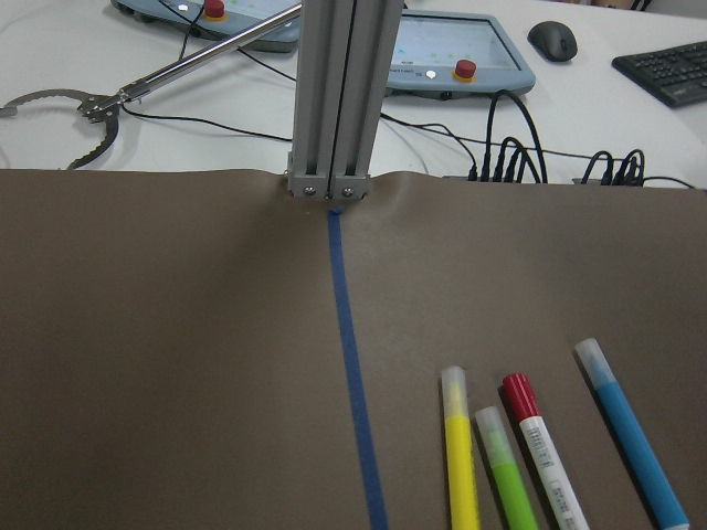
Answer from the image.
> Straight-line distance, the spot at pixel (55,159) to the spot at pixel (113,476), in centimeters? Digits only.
42.5
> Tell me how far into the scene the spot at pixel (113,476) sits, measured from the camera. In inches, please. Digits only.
11.9
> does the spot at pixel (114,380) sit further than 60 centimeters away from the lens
No
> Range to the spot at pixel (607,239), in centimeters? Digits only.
44.5
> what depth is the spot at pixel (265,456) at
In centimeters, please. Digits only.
31.7
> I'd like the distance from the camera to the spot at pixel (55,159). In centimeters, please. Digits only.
58.7
